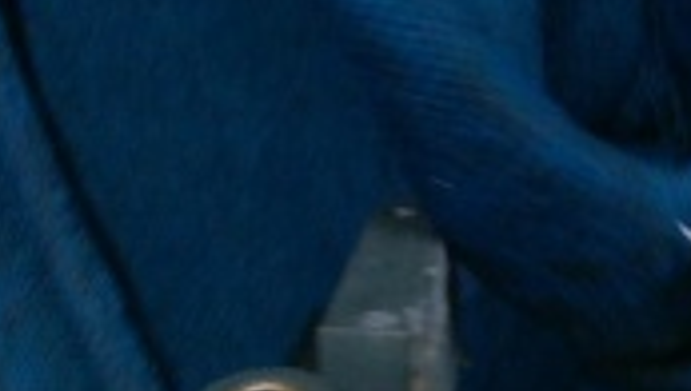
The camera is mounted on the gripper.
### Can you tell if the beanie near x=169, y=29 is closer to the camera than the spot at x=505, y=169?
No

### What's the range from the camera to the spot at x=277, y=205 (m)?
0.164

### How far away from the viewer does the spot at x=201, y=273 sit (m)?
0.160

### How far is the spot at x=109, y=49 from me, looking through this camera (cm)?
17.8

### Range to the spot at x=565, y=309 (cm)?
9.8

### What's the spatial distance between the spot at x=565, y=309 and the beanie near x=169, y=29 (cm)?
11.0

